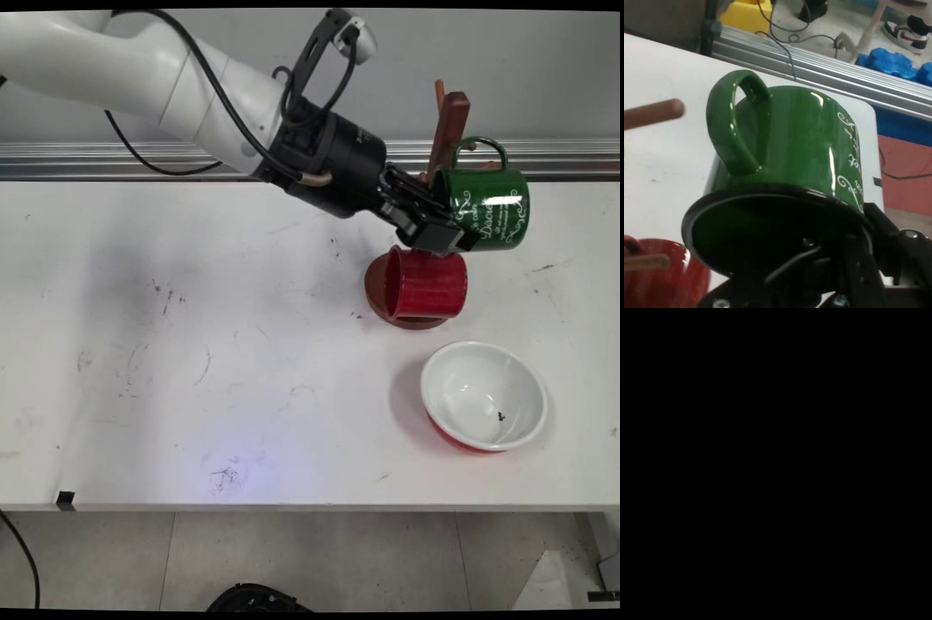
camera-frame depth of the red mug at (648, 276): 12 in
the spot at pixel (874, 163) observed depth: 26 in
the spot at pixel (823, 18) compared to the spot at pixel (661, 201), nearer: The spot at pixel (661, 201)
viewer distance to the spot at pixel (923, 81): 43 in
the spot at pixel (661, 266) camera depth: 11 in
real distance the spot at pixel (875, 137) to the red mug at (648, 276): 20 in
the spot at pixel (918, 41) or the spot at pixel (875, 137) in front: The spot at pixel (875, 137)
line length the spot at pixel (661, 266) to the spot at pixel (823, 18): 98 in
